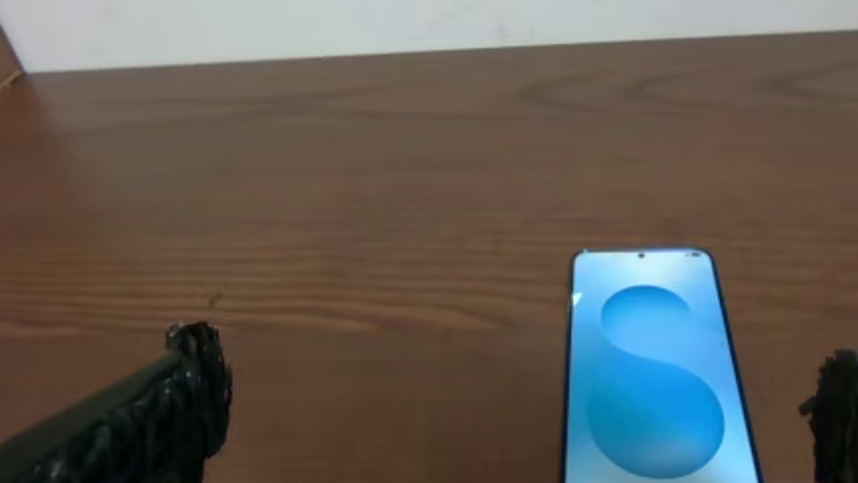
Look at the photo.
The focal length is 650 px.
What's the distance from the claw tips to the phone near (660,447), in m? Digits only.
Answer: 0.184
